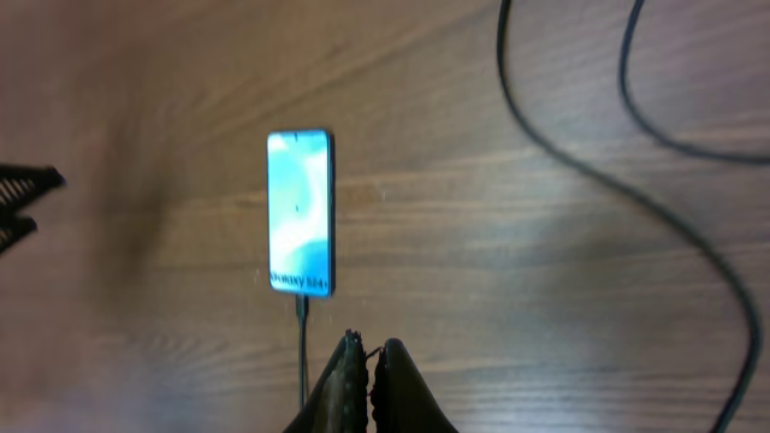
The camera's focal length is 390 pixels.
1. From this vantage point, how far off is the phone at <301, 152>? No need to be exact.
It's about 0.37 m away.
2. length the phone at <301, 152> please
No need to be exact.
Roughly 0.16 m at its longest.
